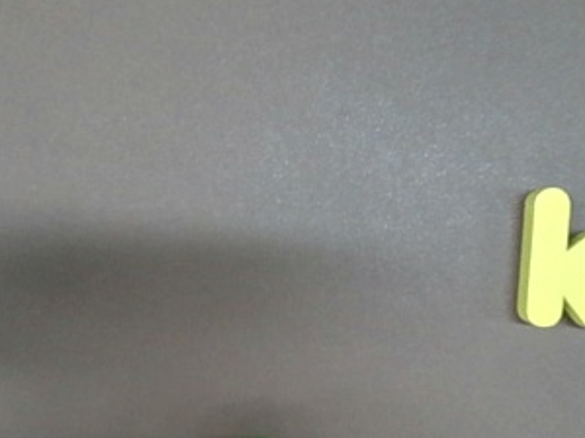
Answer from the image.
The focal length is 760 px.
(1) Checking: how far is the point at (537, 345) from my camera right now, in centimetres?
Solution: Roughly 19.0 centimetres
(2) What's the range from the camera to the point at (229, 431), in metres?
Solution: Roughly 0.186 metres
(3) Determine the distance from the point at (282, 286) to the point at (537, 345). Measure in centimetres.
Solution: Roughly 6.5 centimetres
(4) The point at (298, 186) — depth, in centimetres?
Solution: Roughly 18.8 centimetres
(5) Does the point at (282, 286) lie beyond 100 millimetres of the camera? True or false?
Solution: True
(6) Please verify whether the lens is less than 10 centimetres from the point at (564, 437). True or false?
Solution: False
